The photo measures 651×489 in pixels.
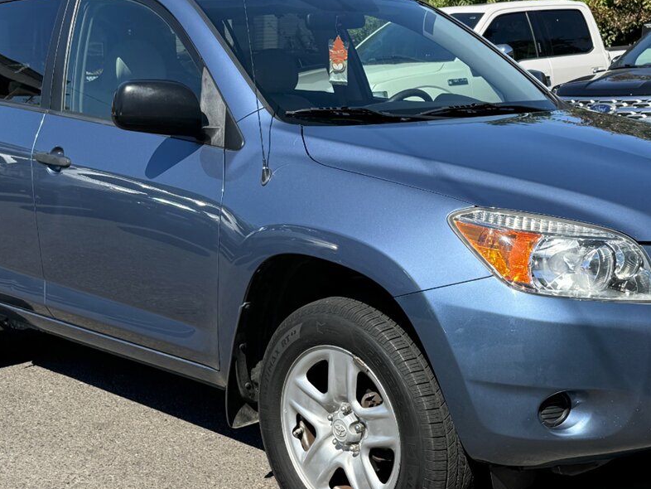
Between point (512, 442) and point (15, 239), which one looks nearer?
point (512, 442)

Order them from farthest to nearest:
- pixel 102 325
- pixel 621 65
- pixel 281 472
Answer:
pixel 621 65 > pixel 102 325 > pixel 281 472

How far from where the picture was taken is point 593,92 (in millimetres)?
9668

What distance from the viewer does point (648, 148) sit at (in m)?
3.81

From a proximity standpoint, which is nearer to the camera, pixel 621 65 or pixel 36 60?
pixel 36 60

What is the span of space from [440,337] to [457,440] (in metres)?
0.32

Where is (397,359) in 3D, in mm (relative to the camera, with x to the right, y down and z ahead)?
(205, 328, 3203)

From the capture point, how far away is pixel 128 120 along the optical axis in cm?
381

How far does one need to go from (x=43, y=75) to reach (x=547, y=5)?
10.2m

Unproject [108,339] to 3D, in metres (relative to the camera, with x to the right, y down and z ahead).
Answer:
(-0.83, 0.37, 4.38)

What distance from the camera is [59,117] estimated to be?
14.9 feet

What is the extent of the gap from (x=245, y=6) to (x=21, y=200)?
48.3 inches

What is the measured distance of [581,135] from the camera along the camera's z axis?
3.90 m

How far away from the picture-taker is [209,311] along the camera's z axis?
3825 mm

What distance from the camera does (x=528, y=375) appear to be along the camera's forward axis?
9.90 feet

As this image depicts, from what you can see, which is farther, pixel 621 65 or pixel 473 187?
pixel 621 65

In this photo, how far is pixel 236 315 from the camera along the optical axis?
370 centimetres

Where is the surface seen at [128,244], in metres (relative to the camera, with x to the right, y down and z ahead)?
(-0.71, 0.00, 4.09)

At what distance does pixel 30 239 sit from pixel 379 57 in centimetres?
160

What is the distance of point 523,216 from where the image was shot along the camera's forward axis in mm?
3132

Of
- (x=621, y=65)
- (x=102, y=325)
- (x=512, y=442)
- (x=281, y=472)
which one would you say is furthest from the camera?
(x=621, y=65)

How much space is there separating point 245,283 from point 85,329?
1.11 meters

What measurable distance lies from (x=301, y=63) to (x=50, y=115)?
1110mm
